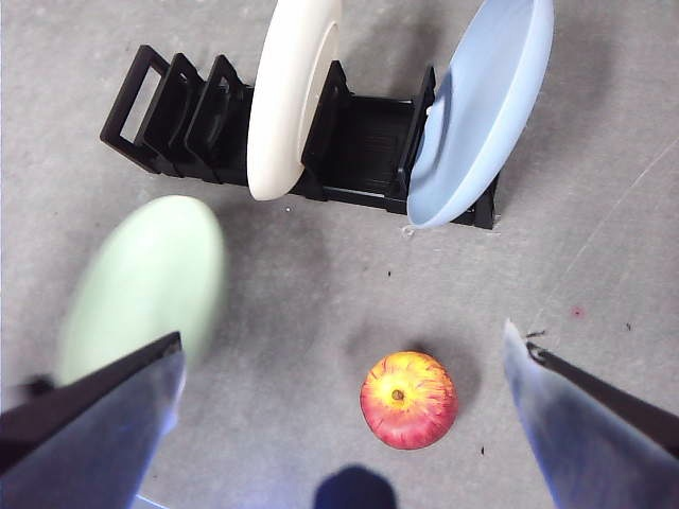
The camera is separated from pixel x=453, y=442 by 0.384 meters.
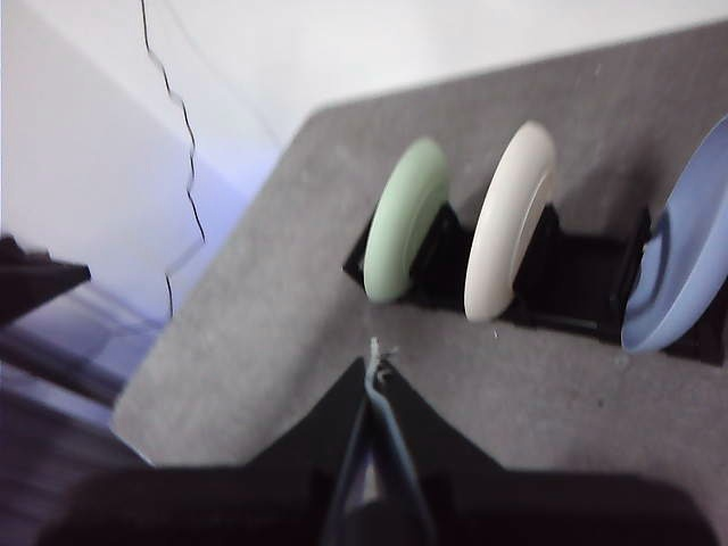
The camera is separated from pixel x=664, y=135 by 0.584 meters.
